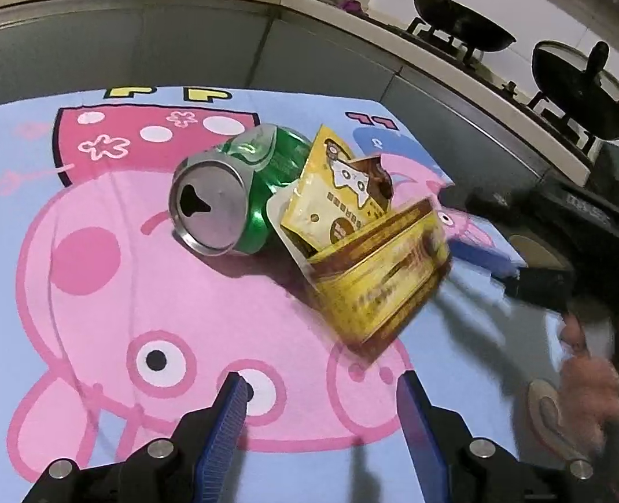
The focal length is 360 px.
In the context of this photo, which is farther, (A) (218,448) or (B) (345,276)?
(B) (345,276)

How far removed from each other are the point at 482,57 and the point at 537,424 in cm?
117.8

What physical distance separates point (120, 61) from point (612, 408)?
33.51 inches

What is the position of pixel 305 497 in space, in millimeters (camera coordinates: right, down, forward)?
(-3, 111, 133)

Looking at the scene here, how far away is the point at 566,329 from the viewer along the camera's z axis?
182 mm

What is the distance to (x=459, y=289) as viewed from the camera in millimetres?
281

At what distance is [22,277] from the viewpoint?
0.147 meters

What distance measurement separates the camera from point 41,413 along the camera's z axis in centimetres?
11.1

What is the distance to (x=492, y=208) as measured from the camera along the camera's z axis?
18.3cm

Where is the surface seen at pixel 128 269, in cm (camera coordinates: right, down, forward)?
(-10.1, 0.8, 17.9)

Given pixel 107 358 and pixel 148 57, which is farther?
pixel 148 57

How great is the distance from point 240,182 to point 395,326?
117 millimetres

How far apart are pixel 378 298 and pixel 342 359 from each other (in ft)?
0.134

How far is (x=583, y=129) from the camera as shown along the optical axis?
0.686 meters

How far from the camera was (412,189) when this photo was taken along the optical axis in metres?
0.367

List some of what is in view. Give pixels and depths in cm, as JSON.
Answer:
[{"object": "yellow box", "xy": [381, 279], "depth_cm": 19.2}, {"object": "crushed green can", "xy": [234, 198], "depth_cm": 18.1}, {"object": "yellow snack wrapper", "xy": [335, 192], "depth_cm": 21.5}]

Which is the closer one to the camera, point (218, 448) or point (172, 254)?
point (218, 448)

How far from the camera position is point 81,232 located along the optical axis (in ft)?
0.597
